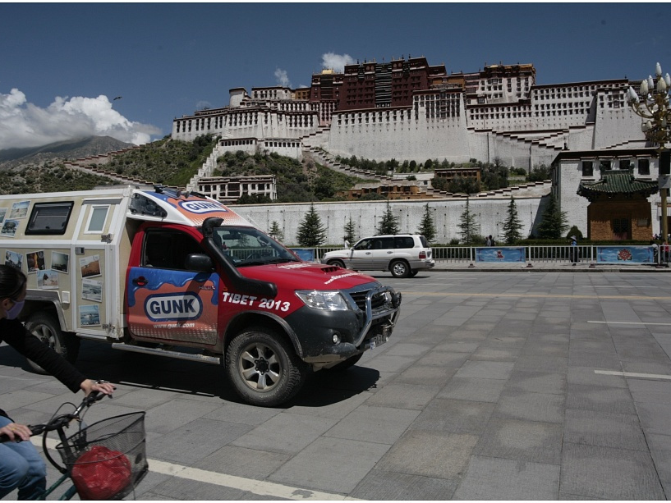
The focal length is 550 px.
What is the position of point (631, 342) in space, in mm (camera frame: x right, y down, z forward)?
(4735, 1461, 8811)

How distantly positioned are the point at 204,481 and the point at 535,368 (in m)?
4.87

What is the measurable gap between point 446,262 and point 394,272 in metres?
8.41

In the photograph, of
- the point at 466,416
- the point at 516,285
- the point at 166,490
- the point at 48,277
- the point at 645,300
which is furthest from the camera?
the point at 516,285

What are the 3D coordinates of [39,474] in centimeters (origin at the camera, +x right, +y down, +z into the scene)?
(-155, 117, 283)

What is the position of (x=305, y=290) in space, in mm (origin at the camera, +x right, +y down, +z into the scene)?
(-312, 405, 5589)

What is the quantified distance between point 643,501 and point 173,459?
3.44 m

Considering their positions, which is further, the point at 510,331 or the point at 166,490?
the point at 510,331

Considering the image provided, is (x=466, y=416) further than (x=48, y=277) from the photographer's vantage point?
No

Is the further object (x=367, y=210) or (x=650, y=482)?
(x=367, y=210)

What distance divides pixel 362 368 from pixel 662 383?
361cm

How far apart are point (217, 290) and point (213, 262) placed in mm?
313

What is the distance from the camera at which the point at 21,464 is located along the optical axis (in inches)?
108

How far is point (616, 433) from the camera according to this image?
16.1ft

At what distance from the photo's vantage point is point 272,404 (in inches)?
222

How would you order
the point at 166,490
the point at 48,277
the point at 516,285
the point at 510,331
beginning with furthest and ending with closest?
the point at 516,285 > the point at 510,331 > the point at 48,277 > the point at 166,490

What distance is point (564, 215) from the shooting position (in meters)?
54.0

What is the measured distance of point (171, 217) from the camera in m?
6.47

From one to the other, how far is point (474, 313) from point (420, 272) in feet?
52.0

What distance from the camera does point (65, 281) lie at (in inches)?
271

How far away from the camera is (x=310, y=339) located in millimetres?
5411

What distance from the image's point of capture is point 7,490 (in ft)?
8.97

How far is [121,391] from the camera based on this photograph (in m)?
6.36
